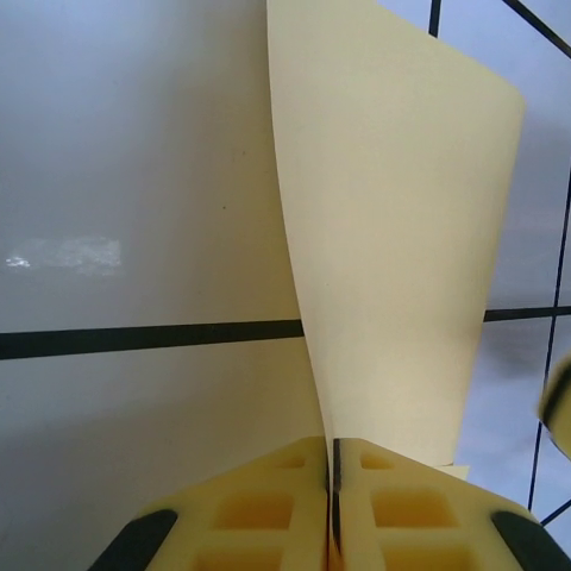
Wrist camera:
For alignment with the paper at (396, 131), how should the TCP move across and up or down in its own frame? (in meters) 0.015 meters right, 0.056 meters up
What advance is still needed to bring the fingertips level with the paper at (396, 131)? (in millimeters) 51 millimeters
